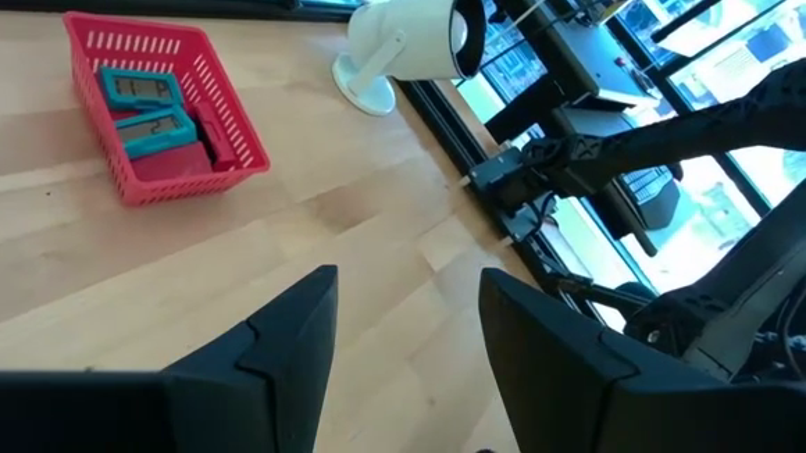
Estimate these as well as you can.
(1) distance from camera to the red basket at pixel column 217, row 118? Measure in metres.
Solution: ~0.398 m
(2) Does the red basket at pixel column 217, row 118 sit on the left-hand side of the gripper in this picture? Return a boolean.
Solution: true
